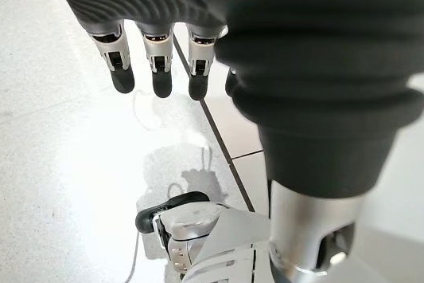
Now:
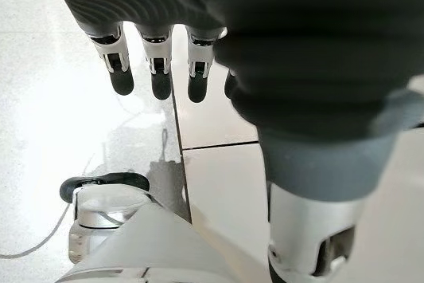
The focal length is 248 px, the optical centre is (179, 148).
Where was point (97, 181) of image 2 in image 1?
[165, 207]
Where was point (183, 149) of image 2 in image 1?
[232, 158]
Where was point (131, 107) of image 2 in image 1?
[174, 133]
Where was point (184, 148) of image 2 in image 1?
[233, 157]
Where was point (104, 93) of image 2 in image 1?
[148, 129]
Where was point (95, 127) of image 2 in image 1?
[148, 161]
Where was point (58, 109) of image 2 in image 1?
[114, 155]
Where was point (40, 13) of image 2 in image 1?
[78, 79]
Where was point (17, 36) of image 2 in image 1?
[65, 104]
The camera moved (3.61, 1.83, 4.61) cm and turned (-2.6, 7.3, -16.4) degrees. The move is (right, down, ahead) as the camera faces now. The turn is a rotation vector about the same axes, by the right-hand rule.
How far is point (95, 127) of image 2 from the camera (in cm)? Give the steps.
Same point in image 1: (148, 161)
Lens distortion: small
Corrected for the turn = (148, 161) rotated by (2.6, -7.3, 16.4) degrees = (115, 136)
Parallax in x = 115 - 95 = 20 px
Pixels from centre = 115 - 179 = -64 px
Depth = (focal length · move right - pixels from centre · move ahead) / parallax = (248 · 3.61 - (-64) · 4.61) / 20 = (895.28 - (-295.04)) / 20 = 1190.32 / 20 = 59.5 cm
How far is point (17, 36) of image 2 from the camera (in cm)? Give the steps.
Same point in image 1: (65, 104)
Lens distortion: small
Corrected for the turn = (65, 104) rotated by (2.6, -7.3, 16.4) degrees = (44, 51)
Parallax in x = 44 - 17 = 27 px
Pixels from centre = 44 - 179 = -135 px
Depth = (focal length · move right - pixels from centre · move ahead) / parallax = (248 · 3.61 - (-135) · 4.61) / 27 = (895.28 - (-622.35)) / 27 = 1517.63 / 27 = 56.2 cm
